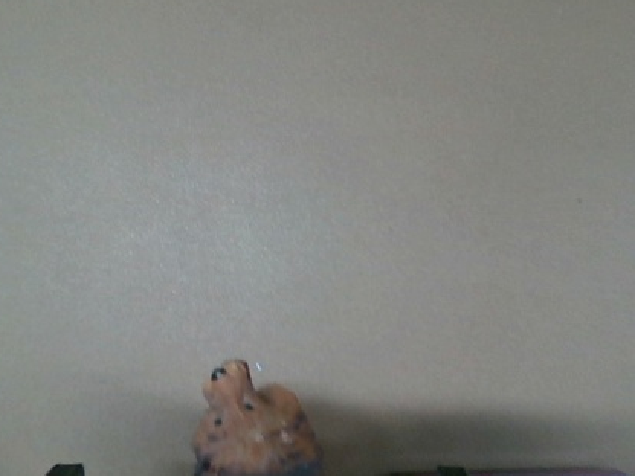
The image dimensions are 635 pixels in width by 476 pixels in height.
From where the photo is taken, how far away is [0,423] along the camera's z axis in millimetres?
204

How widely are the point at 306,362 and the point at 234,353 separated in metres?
0.026

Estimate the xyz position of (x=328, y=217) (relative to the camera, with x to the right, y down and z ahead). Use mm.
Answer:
(4, -7, 217)

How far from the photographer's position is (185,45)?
226 mm

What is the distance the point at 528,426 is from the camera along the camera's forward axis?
206 mm

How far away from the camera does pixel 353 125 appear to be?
0.728 ft

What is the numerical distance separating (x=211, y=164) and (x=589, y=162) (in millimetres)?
139

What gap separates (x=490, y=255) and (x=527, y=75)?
70mm

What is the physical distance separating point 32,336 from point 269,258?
3.55 inches

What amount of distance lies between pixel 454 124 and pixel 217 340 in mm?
118

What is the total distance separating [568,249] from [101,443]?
0.593 feet

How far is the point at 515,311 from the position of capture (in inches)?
8.35

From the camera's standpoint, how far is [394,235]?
216mm

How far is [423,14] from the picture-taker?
22.9cm

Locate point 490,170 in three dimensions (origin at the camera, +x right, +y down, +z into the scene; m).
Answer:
(0.063, -0.025, 0.220)

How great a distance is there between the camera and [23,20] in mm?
227

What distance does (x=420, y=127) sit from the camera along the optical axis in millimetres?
222

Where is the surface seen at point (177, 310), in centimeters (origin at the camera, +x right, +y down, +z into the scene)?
(-5.0, 2.6, 21.1)
